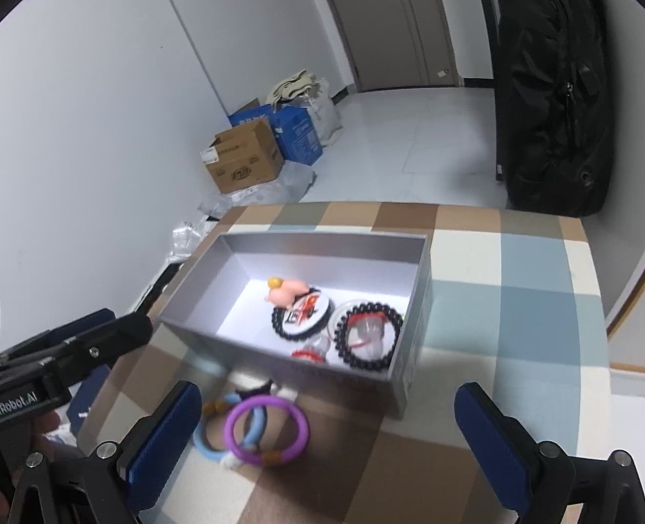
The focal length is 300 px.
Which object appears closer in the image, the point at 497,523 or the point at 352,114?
the point at 497,523

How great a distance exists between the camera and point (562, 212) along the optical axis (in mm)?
339

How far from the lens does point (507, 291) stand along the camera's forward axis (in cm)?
19.8

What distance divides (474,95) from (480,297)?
2.158 metres

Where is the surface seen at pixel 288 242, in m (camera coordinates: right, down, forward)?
(-0.027, -0.015, 0.235)

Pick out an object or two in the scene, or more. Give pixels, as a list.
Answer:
- blurred rings (267, 429)

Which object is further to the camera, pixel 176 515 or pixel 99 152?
pixel 99 152

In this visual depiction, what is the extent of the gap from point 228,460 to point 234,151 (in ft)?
3.611

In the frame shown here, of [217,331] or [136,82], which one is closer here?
[217,331]

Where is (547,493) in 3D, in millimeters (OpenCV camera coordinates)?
(51, 50, 38)

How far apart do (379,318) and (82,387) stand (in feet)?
3.382

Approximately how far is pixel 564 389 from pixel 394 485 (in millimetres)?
120

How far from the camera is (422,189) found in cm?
103.6

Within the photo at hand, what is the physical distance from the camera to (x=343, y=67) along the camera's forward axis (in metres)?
2.128

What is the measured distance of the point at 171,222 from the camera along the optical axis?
3.542 ft

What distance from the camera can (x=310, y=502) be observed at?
0.136 m

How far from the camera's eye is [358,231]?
0.304 meters

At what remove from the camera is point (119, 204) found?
2.872 feet
